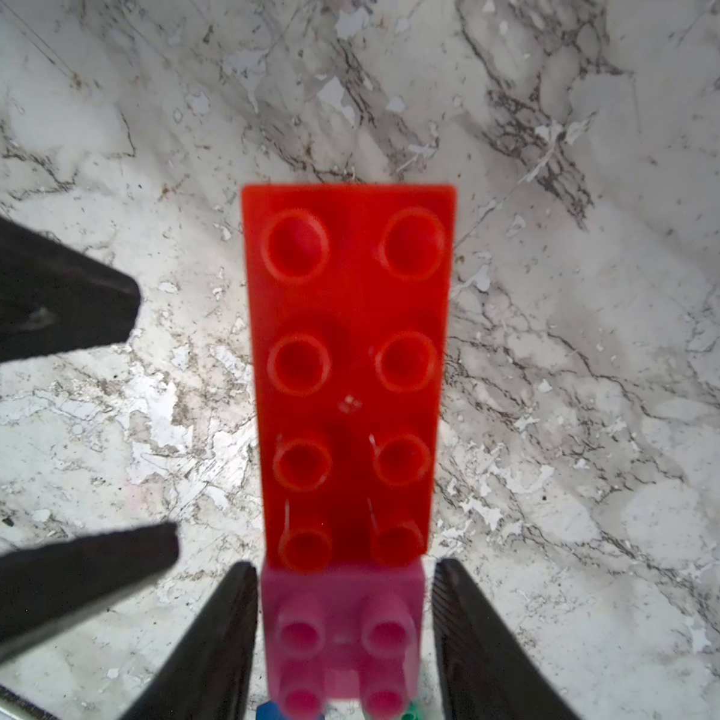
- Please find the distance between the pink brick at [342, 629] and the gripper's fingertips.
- The gap is 0.018 m.
